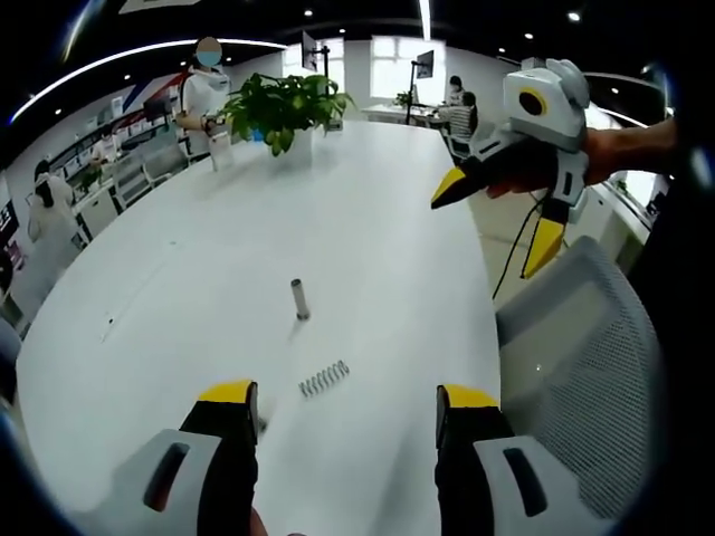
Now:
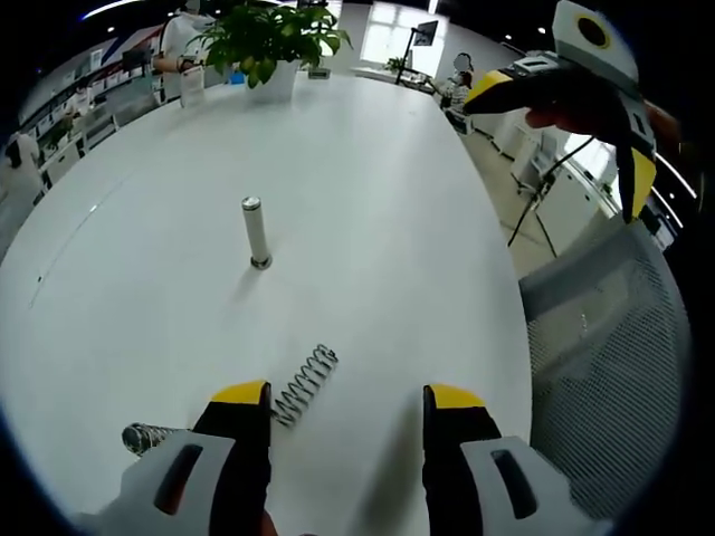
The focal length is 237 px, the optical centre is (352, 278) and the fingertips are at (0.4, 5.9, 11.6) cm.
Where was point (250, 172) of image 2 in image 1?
[285, 237]
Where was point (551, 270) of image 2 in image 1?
[526, 296]
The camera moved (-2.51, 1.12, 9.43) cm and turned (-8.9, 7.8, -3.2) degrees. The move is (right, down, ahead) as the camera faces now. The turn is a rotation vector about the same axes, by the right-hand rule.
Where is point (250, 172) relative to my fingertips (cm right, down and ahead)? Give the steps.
Match in image 1: (285, 237)
Lens distortion: too large to triangulate
Estimated depth: about 24.5 cm
Right of the camera: about -12.1 cm
Down from the camera: about -12.7 cm
Offset = (right, down, depth) - fingertips = (-12.1, -12.7, 24.5) - (0.4, 5.9, 11.6) = (-12.5, -18.6, 12.9) cm
Between the fingers? no
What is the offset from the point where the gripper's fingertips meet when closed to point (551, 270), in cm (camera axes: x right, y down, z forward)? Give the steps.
Match in image 1: (526, 296)
Lens distortion: too large to triangulate
Estimated depth: about 18.1 cm
Right of the camera: about 20.7 cm
Down from the camera: about -0.8 cm
Offset = (right, down, depth) - fingertips = (20.7, -0.8, 18.1) - (0.4, 5.9, 11.6) = (20.3, -6.7, 6.5) cm
Between the fingers? no
